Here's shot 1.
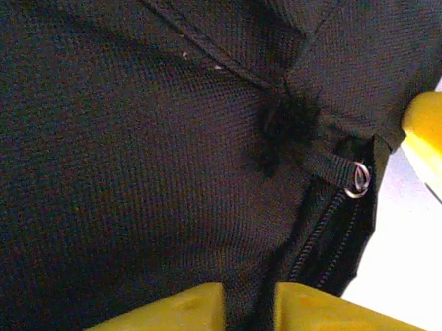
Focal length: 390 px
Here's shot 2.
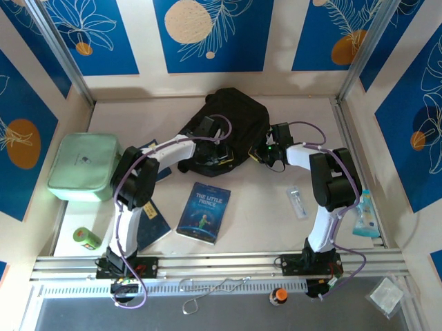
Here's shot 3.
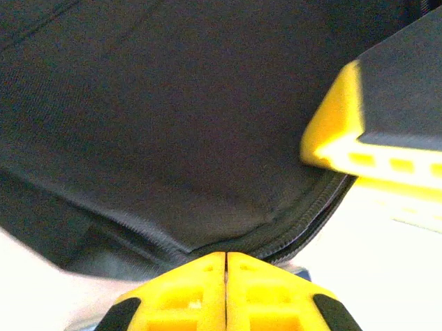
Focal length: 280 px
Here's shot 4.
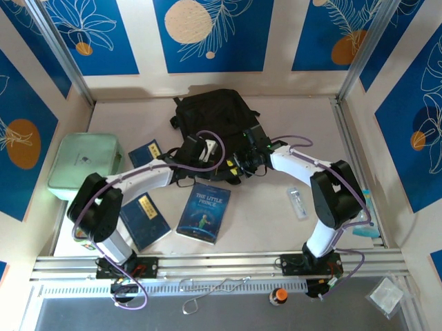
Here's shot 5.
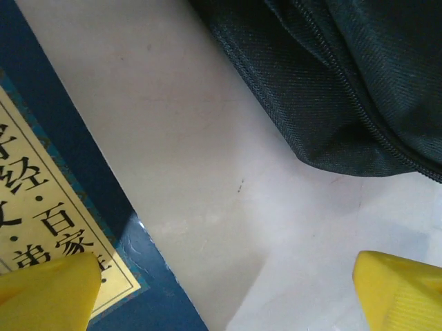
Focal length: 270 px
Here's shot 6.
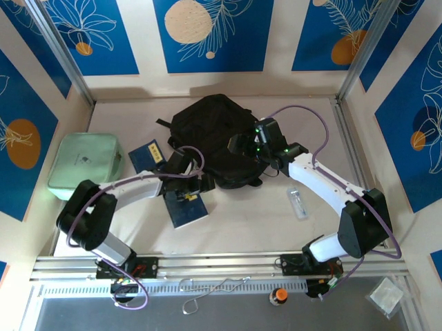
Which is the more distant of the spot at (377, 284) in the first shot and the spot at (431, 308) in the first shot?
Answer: The spot at (431, 308) in the first shot, it's more distant.
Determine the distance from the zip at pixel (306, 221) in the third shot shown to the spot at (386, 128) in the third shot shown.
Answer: 6.1 cm
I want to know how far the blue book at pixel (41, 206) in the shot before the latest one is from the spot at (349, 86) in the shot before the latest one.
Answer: It's about 12.2 cm.
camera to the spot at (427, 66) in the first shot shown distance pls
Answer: About 13.7 cm.
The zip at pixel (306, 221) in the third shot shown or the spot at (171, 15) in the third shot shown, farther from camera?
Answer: Probably the spot at (171, 15) in the third shot shown.
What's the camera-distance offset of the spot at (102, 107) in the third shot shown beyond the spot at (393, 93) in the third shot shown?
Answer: Looks like 5.9 cm.
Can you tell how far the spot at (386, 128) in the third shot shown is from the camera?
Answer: The camera is 8.0 cm from the spot at (386, 128) in the third shot shown.
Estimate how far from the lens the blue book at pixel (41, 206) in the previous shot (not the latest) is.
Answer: It's about 9.4 cm away.
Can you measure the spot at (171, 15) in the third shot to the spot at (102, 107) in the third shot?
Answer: About 7.0 cm, straight-line.
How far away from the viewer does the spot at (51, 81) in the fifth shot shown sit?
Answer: It's roughly 8.8 cm from the lens.
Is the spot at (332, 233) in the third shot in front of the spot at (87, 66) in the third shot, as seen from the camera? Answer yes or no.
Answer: No.
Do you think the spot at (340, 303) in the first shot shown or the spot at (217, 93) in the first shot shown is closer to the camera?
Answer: It's the spot at (340, 303) in the first shot shown.
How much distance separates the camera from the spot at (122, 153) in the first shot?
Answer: Its depth is about 8.8 cm.
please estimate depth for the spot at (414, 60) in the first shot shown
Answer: Roughly 13.1 cm from the viewpoint.
